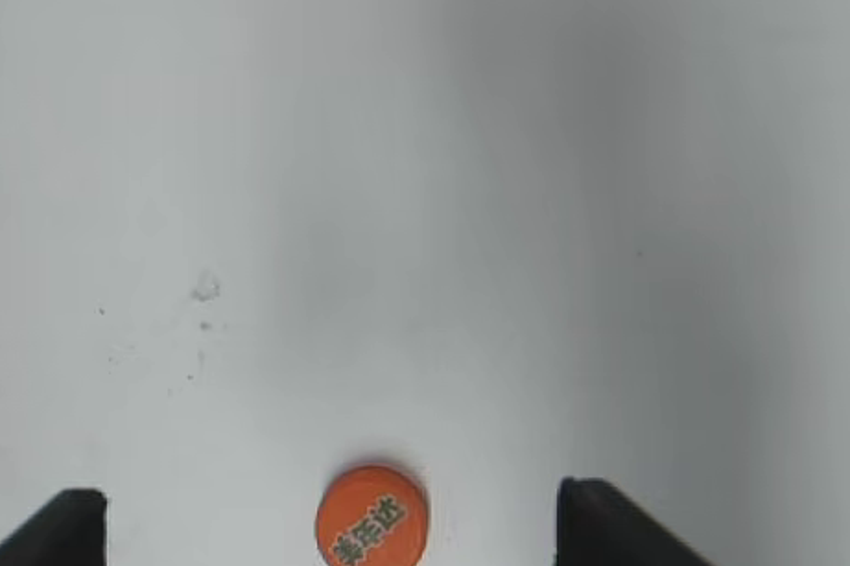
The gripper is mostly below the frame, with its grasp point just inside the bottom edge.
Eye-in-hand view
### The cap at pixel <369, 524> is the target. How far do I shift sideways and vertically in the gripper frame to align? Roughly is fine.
Right: 11 millimeters, down: 56 millimeters

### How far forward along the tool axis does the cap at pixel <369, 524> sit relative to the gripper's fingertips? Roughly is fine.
89 millimeters

